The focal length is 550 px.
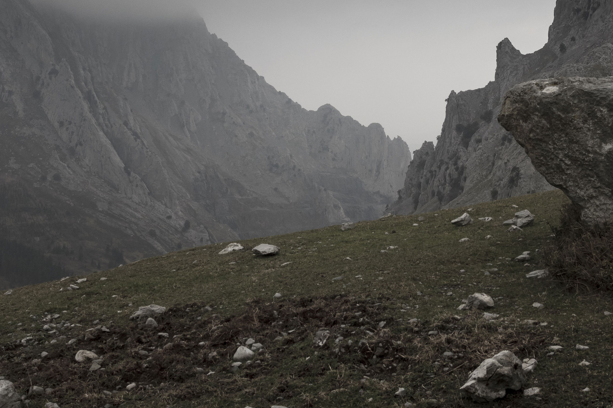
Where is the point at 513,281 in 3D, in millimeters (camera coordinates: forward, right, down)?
(15036, 5810, 2144)

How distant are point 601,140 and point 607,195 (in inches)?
62.0

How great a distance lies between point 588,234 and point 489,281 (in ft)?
9.99

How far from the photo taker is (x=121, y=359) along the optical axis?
44.5 ft

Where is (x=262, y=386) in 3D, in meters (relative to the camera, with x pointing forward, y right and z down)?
(10.64, -0.70, 3.23)

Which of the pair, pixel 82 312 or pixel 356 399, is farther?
pixel 82 312

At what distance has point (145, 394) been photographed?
11.3 meters

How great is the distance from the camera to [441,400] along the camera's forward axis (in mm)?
8775

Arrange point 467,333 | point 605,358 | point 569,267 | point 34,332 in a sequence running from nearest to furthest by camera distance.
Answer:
point 605,358 < point 467,333 < point 569,267 < point 34,332

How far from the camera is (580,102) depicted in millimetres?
13982

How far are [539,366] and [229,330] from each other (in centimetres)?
751

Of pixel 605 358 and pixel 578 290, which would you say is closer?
pixel 605 358

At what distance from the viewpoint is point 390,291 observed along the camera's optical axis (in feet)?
50.7

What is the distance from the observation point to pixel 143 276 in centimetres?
2384

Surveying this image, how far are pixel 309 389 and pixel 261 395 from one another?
853 millimetres

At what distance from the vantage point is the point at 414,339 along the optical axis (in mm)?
11394

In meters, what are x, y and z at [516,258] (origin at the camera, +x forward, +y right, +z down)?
(17.25, 6.81, 1.74)

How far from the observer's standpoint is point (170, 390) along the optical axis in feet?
36.9

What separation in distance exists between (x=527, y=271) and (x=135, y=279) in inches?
599

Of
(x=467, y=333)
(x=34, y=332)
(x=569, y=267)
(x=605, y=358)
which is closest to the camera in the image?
(x=605, y=358)

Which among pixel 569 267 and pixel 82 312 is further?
pixel 82 312

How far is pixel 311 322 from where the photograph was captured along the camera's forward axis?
1374 cm

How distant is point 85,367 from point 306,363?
5142 mm
